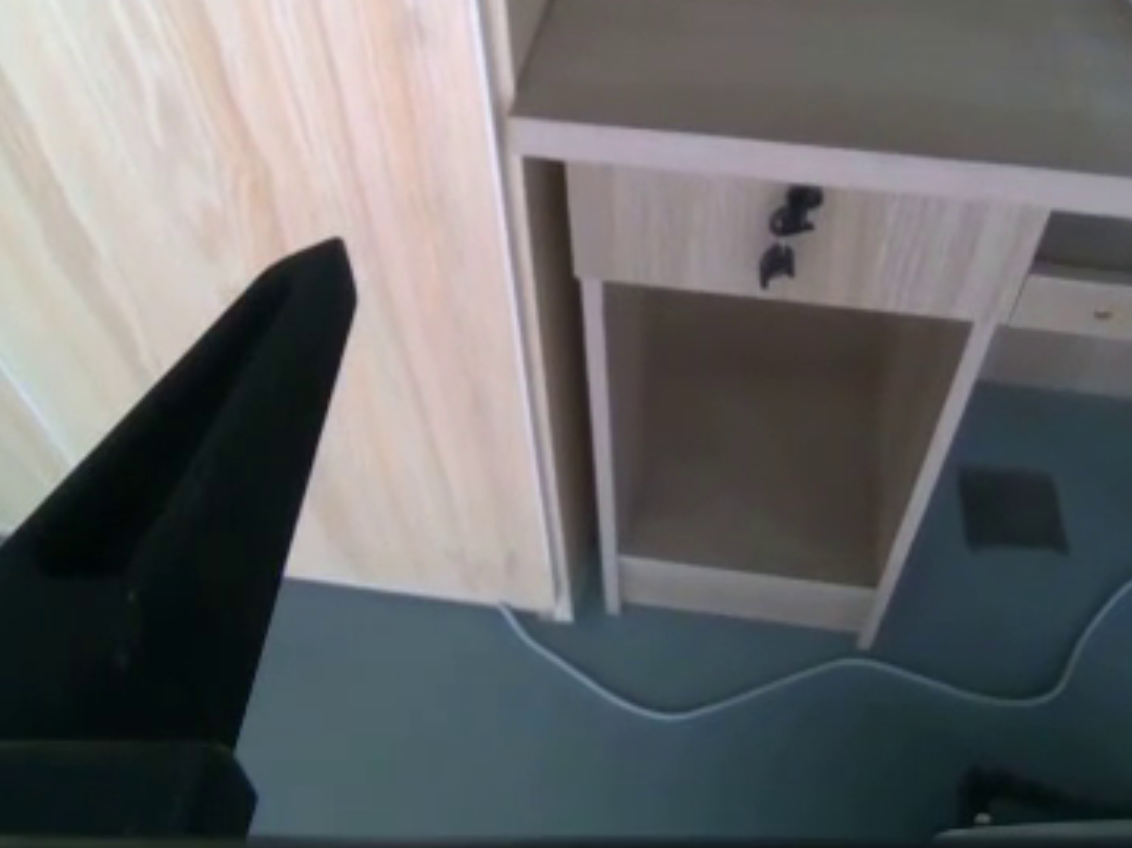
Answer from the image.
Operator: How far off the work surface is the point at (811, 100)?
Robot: 0.0 centimeters
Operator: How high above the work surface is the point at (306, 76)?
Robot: 1.8 centimeters
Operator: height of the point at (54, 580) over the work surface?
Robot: 31.8 centimeters
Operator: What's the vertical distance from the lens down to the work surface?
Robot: 39.6 centimeters
